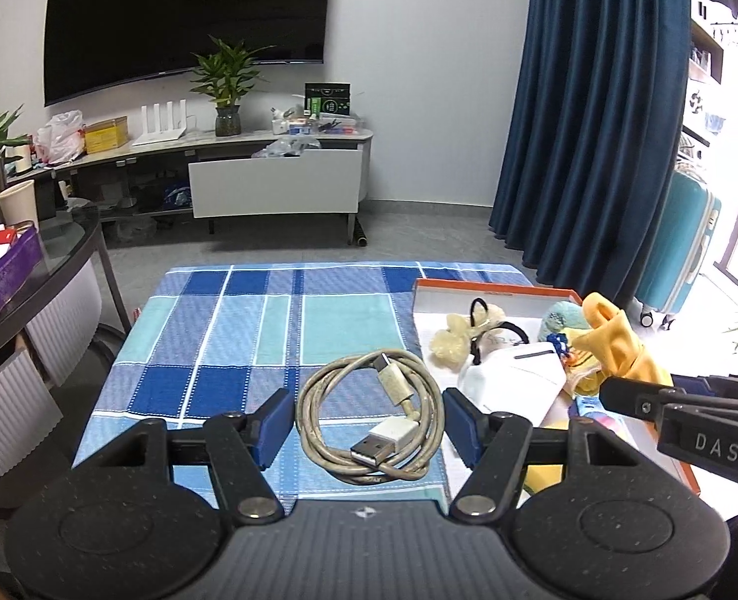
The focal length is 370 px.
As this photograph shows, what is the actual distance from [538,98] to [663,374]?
1490 mm

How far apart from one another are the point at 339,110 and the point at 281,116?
0.272m

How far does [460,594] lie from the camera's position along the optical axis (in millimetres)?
38

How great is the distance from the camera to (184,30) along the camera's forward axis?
1.052m

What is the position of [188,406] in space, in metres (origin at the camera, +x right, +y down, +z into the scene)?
(-0.165, 0.096, 0.299)

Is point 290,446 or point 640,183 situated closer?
point 290,446

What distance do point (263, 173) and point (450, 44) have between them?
1.005m

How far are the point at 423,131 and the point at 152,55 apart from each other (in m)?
1.260

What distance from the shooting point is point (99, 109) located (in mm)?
1190

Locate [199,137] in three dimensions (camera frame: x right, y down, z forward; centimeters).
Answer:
(-65.1, -62.9, 122.3)

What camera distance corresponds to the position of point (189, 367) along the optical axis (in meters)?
0.339

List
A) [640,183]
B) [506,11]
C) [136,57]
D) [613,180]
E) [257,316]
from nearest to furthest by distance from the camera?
[257,316] → [640,183] → [613,180] → [136,57] → [506,11]

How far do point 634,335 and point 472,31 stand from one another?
167.2cm

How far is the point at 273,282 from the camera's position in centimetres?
48.5

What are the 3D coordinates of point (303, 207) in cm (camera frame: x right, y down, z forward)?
(-22.2, -31.7, 122.7)

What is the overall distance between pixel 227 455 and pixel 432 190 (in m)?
1.782

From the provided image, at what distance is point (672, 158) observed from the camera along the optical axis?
0.719 m

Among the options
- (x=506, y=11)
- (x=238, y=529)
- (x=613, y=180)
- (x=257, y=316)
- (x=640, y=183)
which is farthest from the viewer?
(x=506, y=11)

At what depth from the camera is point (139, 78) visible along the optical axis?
1.126 m

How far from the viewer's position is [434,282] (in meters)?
0.431

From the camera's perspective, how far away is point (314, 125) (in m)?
1.261

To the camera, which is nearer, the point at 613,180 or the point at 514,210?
the point at 613,180

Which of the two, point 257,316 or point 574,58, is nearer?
point 257,316
